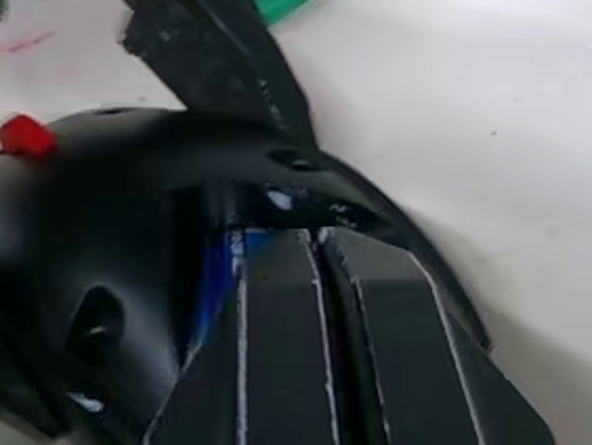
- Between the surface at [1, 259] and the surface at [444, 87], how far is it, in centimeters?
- approx. 10.2 cm
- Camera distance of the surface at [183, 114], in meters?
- approx. 0.142 m
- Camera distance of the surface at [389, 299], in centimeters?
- approx. 7.6 cm
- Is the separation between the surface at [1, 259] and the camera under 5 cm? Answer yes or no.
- no
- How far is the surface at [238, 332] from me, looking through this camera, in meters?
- approx. 0.070 m
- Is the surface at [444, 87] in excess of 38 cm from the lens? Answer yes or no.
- no
